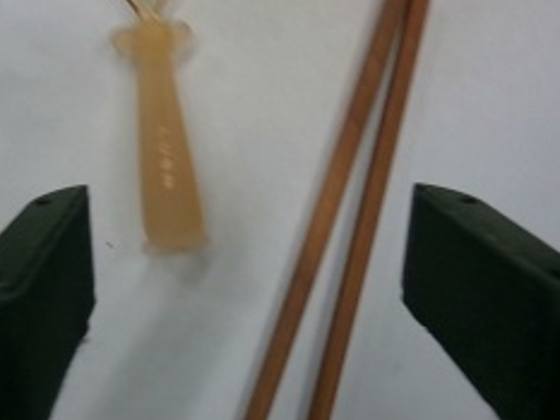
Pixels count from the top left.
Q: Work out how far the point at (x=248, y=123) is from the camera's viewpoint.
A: 178 millimeters
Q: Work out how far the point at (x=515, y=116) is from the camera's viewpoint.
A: 200 millimeters
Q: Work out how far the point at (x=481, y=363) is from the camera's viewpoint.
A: 86 millimeters
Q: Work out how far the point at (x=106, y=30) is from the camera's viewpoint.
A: 177 millimeters
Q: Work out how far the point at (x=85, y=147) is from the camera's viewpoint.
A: 164 millimeters
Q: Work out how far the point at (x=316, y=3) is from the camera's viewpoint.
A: 196 millimeters
